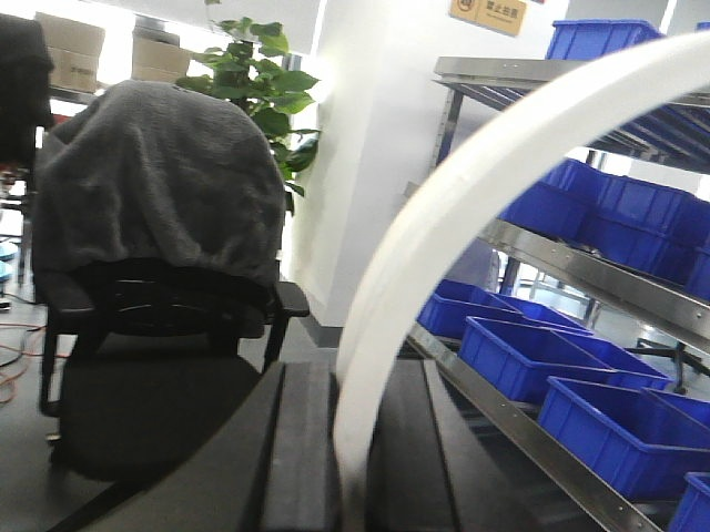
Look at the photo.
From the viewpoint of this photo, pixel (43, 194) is 4.3ft away.
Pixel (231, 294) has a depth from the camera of 5.0ft.
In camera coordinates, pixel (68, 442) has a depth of 3.7ft.
